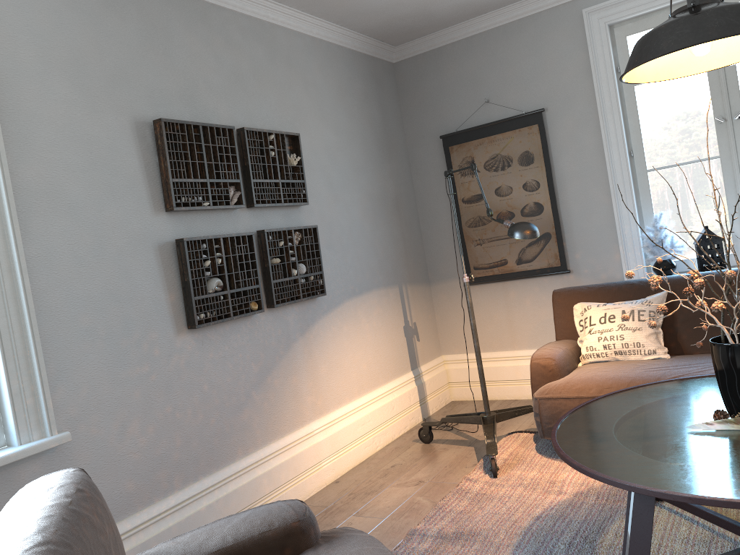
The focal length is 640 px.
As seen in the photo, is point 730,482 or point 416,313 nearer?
point 730,482

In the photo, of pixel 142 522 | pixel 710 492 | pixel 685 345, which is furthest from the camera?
pixel 685 345

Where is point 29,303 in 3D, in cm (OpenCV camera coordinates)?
(-122, 11, 229)

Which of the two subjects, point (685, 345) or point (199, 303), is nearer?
point (199, 303)

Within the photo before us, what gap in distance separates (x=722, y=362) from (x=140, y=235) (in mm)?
2289

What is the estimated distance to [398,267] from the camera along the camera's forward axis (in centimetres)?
462

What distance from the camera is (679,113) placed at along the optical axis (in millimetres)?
3998

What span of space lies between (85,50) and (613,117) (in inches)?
123

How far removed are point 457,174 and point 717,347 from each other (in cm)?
287

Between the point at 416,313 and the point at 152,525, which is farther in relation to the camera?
the point at 416,313

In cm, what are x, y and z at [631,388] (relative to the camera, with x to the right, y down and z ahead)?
(110, 48, 270)

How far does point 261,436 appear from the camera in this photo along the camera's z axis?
324 centimetres

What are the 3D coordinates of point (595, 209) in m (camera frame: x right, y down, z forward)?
(1.51, -0.43, 4.29)

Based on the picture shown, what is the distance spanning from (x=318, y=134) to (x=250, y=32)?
0.73m

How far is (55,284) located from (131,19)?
4.18 feet

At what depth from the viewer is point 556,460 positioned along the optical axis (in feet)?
10.8

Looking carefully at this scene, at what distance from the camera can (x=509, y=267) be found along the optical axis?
4.61 meters

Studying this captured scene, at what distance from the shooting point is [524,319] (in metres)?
4.63

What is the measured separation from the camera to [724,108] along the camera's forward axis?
386 cm

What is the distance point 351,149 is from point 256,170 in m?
1.08

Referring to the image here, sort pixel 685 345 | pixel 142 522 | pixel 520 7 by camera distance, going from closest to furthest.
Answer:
pixel 142 522, pixel 685 345, pixel 520 7

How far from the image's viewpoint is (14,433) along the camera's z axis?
2220 millimetres

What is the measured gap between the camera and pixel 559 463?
3.25 meters
